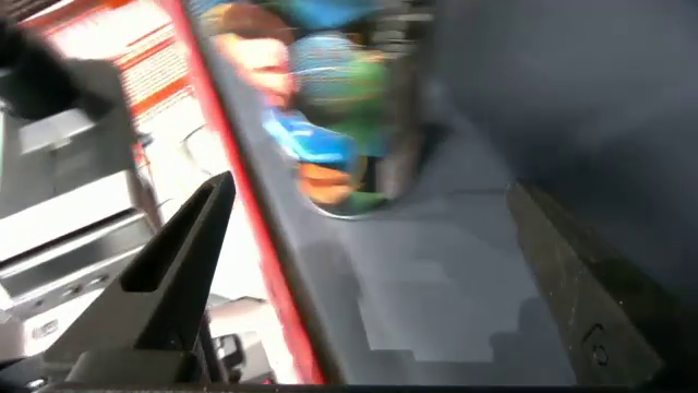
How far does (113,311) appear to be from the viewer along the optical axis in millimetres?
70

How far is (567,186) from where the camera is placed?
180 mm

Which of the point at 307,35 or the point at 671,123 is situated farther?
the point at 671,123

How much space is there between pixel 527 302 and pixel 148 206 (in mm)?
362

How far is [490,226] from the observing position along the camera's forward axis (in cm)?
17.7

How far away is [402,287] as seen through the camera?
0.557 ft

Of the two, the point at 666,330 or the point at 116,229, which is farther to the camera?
the point at 116,229

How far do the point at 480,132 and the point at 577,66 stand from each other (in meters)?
0.075

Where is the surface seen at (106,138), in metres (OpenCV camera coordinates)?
(-0.273, -0.066, 0.399)

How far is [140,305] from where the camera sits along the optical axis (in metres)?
0.072

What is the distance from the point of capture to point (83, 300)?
33.4 centimetres

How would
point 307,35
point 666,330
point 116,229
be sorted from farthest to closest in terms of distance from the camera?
point 116,229 > point 307,35 > point 666,330

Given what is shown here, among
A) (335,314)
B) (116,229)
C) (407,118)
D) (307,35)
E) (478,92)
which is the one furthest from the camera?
(116,229)

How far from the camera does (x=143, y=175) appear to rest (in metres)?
0.386

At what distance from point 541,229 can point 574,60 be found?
0.166 m

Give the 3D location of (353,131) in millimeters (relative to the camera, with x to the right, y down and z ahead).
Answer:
(2, -24, 133)

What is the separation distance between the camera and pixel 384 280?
0.567 feet

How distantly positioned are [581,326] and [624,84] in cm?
18.1

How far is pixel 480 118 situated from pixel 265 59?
0.139 metres

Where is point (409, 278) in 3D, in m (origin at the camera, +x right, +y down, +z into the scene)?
(0.030, 0.040, 0.171)

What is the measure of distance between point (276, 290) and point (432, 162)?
0.108m

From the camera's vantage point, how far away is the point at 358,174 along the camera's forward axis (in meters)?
0.156

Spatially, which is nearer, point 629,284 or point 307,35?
point 629,284
